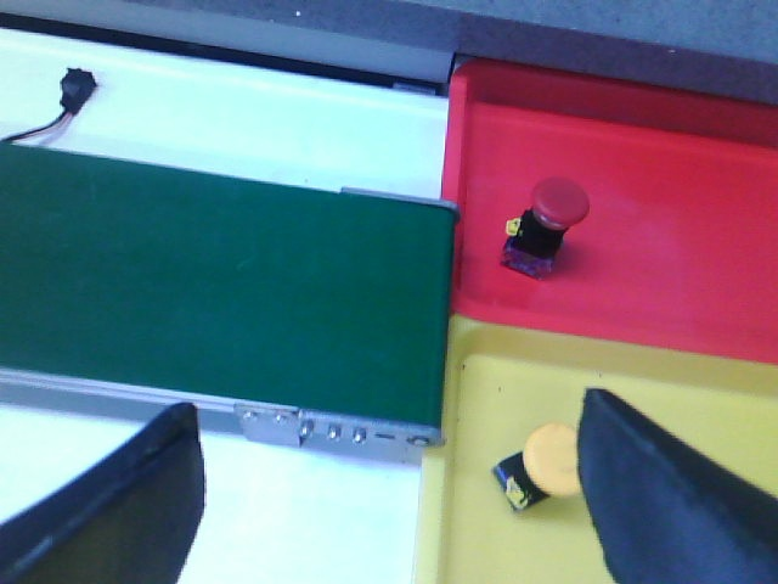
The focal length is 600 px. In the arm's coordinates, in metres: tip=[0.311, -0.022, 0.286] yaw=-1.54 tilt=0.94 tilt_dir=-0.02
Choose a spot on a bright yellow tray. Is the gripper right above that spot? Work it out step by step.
Bright yellow tray: at (514, 380)
Where the gripper would land: below the image
Gap right in the image ≈ 0.098 m
Gap up in the image ≈ 0.127 m
Image right, in the arm's axes = (cos(yaw), sin(yaw)) = (cos(-1.54), sin(-1.54)) = (0.031, -1.000)
Image up, in the arm's axes = (-sin(yaw), cos(yaw)) = (1.000, 0.031)
Move = gap right × image right + gap up × image up = 0.098 × (0.031, -1.000) + 0.127 × (1.000, 0.031) = (0.130, -0.094) m
New position = tip + move = (0.311, -0.022) + (0.130, -0.094) = (0.441, -0.116) m
Distance to move = √(0.130² + (-0.094)²) = 0.160 m
Lined up (within 0.02 m)? 0.160 ≥ 0.02, so no
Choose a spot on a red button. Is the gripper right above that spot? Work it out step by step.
Red button: at (561, 201)
Where the gripper would land: below the image
Gap right in the image ≈ 0.121 m
Gap up in the image ≈ 0.216 m
Image right, in the arm's axes = (cos(yaw), sin(yaw)) = (cos(-1.54), sin(-1.54)) = (0.031, -1.000)
Image up, in the arm's axes = (-sin(yaw), cos(yaw)) = (1.000, 0.031)
Move = gap right × image right + gap up × image up = 0.121 × (0.031, -1.000) + 0.216 × (1.000, 0.031) = (0.220, -0.114) m
New position = tip + move = (0.311, -0.022) + (0.220, -0.114) = (0.531, -0.136) m
Distance to move = √(0.220² + (-0.114)²) = 0.248 m
Lined up (within 0.02 m)? 0.248 ≥ 0.02, so no
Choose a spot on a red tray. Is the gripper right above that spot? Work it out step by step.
Red tray: at (669, 264)
Where the gripper would land: below the image
Gap right in the image ≈ 0.229 m
Gap up in the image ≈ 0.223 m
Image right, in the arm's axes = (cos(yaw), sin(yaw)) = (cos(-1.54), sin(-1.54)) = (0.031, -1.000)
Image up, in the arm's axes = (-sin(yaw), cos(yaw)) = (1.000, 0.031)
Move = gap right × image right + gap up × image up = 0.229 × (0.031, -1.000) + 0.223 × (1.000, 0.031) = (0.230, -0.222) m
New position = tip + move = (0.311, -0.022) + (0.230, -0.222) = (0.541, -0.244) m
Distance to move = √(0.230² + (-0.222)²) = 0.320 m
Lined up (within 0.02 m)? 0.320 ≥ 0.02, so no
